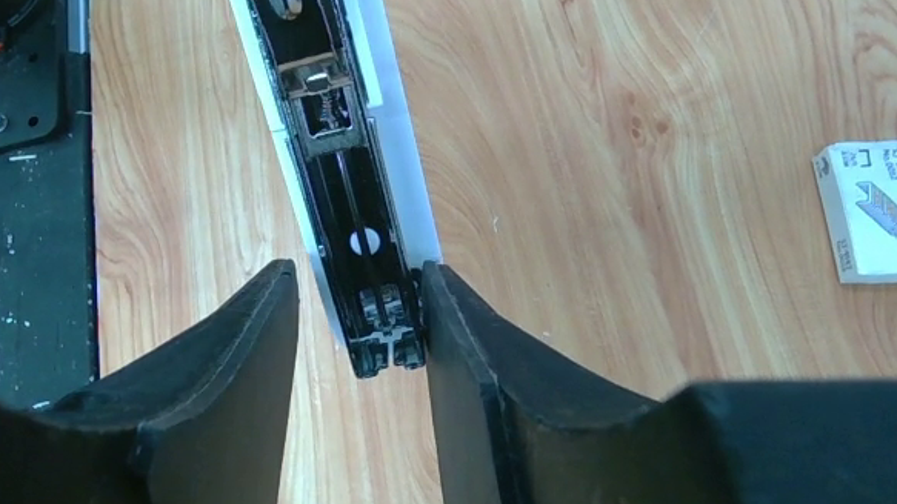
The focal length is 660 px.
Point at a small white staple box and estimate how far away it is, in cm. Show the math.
Pixel: (880, 212)
Edges: (864, 141), (896, 281)
Size in the image = √((896 − 864)² + (281 − 141)²) = 144 px
Physical size ≈ 5.5 cm
Depth = focal length × physical size ÷ size in the image = 660 × 5.5 ÷ 144 = 25.2 cm
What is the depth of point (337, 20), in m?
0.115
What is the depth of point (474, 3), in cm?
33.0
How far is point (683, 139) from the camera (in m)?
0.289
